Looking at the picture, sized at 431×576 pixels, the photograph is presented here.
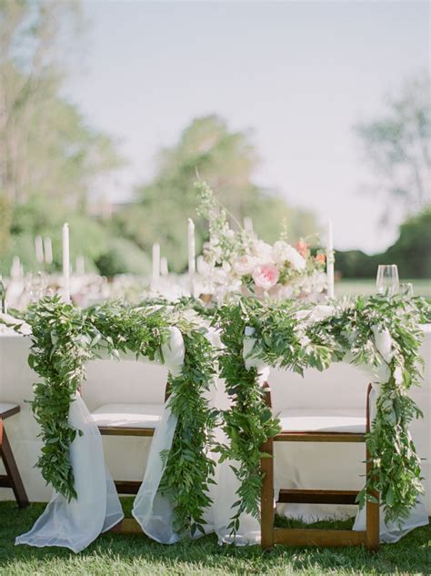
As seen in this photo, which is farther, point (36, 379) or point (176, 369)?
point (36, 379)

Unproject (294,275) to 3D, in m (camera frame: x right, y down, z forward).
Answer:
(0.33, -0.05, 2.89)

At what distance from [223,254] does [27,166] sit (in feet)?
55.9

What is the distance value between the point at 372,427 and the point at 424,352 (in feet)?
1.52

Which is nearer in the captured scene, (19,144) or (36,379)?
(36,379)

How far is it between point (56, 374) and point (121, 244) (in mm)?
17040

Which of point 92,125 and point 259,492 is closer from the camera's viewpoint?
point 259,492

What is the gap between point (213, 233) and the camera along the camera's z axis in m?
2.99

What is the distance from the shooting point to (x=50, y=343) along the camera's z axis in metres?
2.33

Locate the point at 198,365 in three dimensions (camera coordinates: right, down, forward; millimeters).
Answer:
(-55, 253, 2281)

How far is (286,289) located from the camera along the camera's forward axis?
9.46ft

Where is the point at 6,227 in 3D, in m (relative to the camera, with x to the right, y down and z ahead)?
(-4.70, -1.37, 15.69)

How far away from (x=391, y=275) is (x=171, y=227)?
19014 mm

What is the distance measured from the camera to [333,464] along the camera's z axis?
258 centimetres

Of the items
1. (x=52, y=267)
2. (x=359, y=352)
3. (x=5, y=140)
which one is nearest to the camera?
(x=359, y=352)

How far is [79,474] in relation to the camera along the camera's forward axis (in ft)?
7.77

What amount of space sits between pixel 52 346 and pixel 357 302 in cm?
101

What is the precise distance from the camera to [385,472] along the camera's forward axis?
7.07 feet

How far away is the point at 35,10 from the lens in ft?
61.3

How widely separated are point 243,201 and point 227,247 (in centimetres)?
2015

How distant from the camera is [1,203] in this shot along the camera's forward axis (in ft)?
54.3

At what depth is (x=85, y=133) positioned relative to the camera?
20484 mm

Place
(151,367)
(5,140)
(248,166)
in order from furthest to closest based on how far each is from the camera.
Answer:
(248,166), (5,140), (151,367)
